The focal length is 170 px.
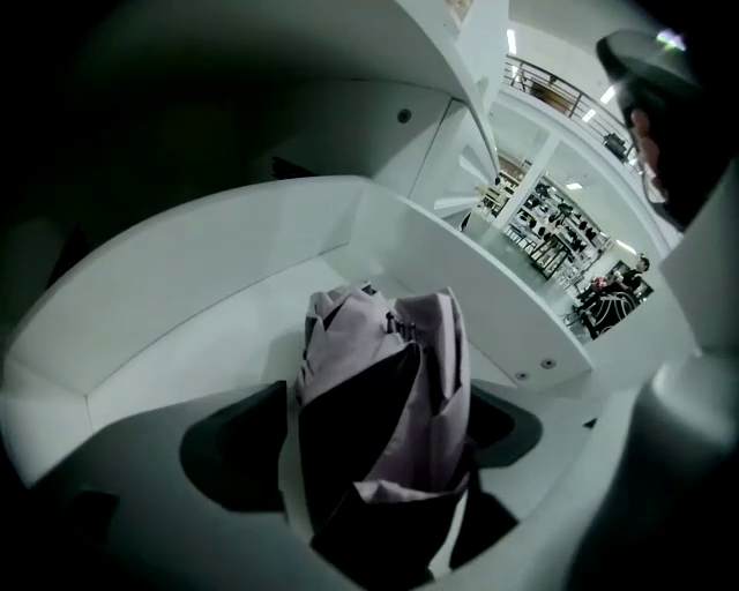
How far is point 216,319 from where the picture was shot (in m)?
0.108

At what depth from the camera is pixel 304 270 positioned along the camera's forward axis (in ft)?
0.534

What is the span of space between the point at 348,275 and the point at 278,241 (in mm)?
73

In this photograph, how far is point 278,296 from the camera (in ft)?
0.453

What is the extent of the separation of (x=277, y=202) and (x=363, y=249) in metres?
0.113

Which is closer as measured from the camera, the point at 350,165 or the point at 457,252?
the point at 457,252

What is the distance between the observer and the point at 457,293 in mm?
161

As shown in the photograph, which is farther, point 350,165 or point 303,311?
point 350,165

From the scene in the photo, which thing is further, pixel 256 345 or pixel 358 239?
pixel 358 239

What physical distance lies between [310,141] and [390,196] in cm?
18.6

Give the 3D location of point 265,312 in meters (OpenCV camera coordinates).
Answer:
(-0.083, 0.012, 0.126)

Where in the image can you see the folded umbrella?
(400, 380)

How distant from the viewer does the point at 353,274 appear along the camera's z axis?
7.09 inches

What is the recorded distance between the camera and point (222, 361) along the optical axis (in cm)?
9.4

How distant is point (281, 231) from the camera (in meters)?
0.128

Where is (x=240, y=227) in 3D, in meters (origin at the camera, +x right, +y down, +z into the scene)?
(-0.090, -0.048, 0.100)

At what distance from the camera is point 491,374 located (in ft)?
0.497

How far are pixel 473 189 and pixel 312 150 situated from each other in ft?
1.227

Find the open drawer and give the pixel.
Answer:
(174, 300)
